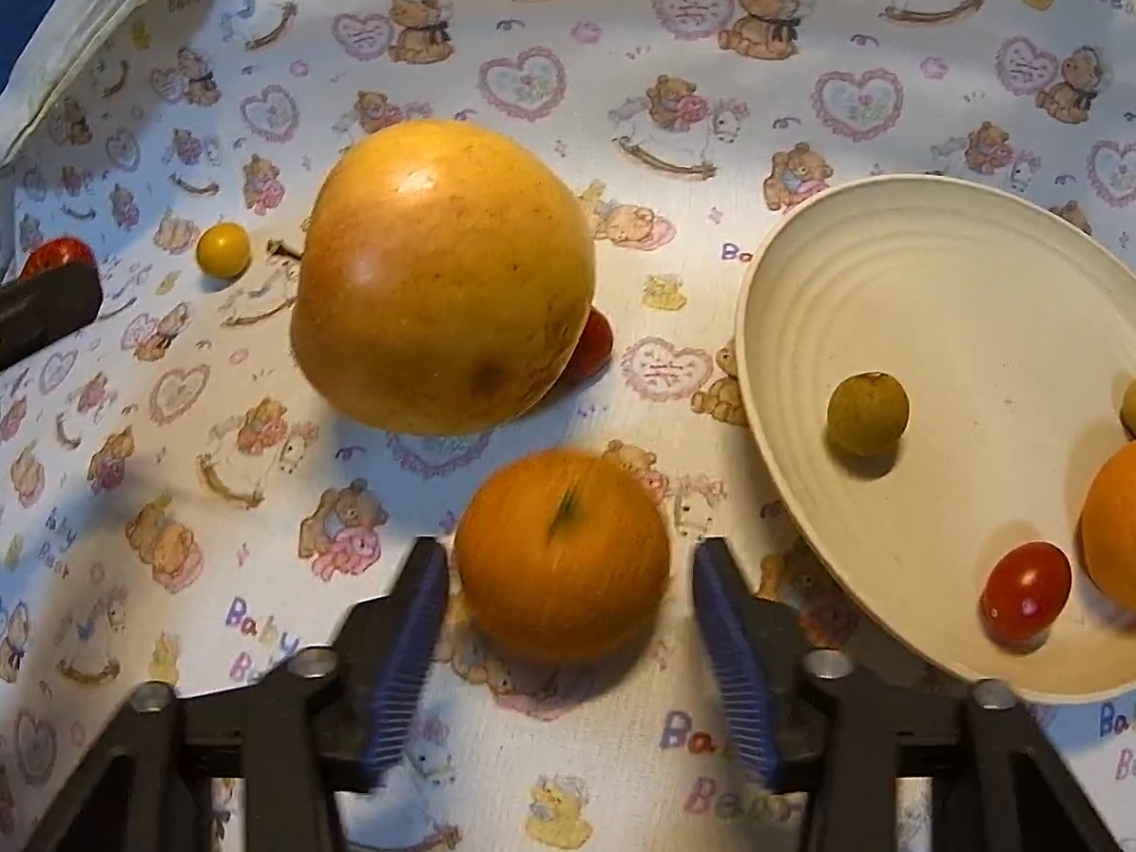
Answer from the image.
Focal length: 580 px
Operator: How wide must the gripper open to fit around the orange located at <563, 554>? Measure in mm.
Robot: 43 millimetres
Operator: Compare the depth of the red cherry tomato located at <595, 361> and the large yellow apple; which is closer to the camera?
Robot: The large yellow apple
